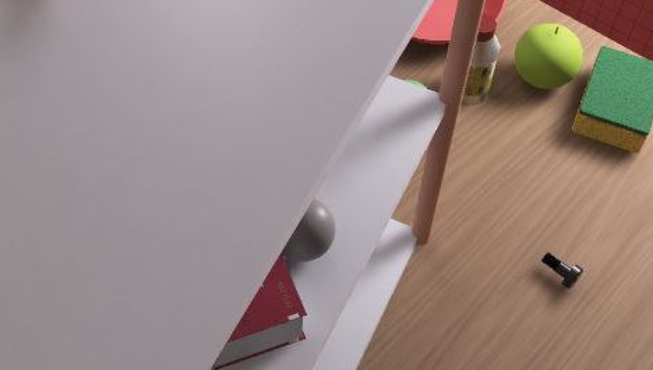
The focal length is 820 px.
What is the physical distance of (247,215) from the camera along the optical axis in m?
0.339

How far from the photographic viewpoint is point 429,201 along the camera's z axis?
736 millimetres

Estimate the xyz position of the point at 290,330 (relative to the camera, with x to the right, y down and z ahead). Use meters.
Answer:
(-0.021, 0.087, 0.499)

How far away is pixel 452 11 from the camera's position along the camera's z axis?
99.5 centimetres

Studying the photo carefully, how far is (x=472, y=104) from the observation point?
0.904 meters

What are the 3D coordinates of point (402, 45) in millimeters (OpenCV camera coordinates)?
(39, -71, 410)

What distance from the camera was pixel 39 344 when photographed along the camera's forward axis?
30.2 cm

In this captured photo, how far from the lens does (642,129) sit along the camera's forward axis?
84.6 cm

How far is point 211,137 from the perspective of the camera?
36.4cm

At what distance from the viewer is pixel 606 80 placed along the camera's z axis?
888 millimetres

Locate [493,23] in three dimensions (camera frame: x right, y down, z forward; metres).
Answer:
(0.174, -0.168, 0.841)

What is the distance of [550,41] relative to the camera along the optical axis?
2.876ft
